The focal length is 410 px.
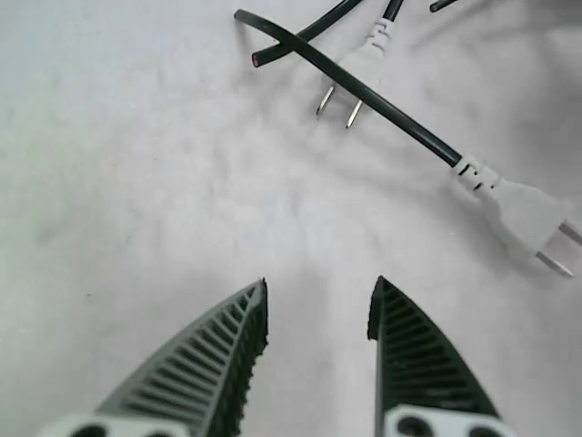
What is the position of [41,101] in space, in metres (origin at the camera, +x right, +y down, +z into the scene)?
(-0.098, -0.045, 0.169)

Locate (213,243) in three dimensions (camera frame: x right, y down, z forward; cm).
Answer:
(-2.5, 1.1, 14.6)

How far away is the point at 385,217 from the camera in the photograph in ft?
0.458

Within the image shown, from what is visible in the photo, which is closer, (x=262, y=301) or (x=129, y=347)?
(x=262, y=301)

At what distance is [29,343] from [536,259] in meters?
0.174

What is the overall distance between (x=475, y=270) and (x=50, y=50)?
0.184 m

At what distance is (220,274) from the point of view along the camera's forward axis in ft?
0.471

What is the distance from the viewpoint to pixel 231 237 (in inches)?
5.75

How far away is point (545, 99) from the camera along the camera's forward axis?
14.0 centimetres

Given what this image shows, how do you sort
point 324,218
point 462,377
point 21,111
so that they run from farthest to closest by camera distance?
point 21,111 > point 324,218 > point 462,377

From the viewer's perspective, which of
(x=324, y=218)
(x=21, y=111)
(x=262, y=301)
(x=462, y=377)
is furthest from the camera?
(x=21, y=111)

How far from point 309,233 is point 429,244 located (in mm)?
40

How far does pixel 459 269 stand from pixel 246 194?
7.5cm

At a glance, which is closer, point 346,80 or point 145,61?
point 346,80

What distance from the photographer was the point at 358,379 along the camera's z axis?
13.0 centimetres

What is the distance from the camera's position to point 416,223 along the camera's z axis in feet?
0.452

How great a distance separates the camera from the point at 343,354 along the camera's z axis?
13.2 centimetres

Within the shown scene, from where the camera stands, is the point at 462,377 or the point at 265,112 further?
the point at 265,112

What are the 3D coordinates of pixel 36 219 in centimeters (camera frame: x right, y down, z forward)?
(-9.4, 0.2, 15.9)

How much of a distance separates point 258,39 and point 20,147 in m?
0.104

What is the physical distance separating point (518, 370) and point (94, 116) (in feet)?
0.570

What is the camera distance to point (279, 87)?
155mm

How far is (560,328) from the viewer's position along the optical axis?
126 mm
